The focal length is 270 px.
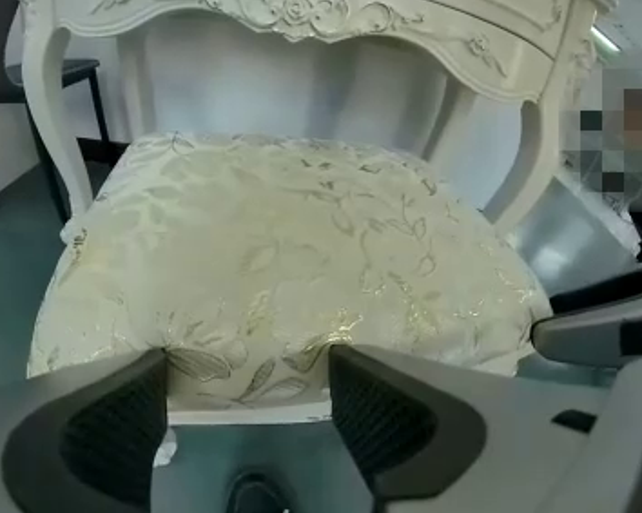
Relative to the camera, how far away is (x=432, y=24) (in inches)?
11.41

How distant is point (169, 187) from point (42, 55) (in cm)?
49.5

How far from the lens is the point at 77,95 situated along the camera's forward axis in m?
0.57

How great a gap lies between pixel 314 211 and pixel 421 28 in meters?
0.34

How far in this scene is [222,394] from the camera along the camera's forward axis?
10.2 cm

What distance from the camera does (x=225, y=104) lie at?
720mm

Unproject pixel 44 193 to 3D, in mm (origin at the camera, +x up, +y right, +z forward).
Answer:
(192, -906, 597)

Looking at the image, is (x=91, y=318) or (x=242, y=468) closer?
(x=91, y=318)

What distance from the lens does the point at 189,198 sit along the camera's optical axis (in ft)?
0.39

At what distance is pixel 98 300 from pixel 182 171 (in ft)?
0.25

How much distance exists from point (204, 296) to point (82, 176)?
2.007ft

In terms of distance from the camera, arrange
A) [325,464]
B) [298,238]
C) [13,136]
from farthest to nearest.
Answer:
1. [13,136]
2. [325,464]
3. [298,238]

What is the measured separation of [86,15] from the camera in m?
0.20

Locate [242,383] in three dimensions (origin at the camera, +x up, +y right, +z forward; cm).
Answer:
(-5.1, -2.9, 10.3)

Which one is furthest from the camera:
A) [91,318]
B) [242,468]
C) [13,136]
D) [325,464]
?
[13,136]

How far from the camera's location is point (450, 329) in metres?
0.14

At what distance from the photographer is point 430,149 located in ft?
2.55

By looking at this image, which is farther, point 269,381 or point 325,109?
point 325,109

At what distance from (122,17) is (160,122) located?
0.58m

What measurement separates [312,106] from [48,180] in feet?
2.58

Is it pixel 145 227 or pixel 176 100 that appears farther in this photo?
pixel 176 100

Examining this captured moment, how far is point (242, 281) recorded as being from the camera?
11.1cm

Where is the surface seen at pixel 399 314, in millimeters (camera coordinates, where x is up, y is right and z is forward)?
(-27, 37, 130)
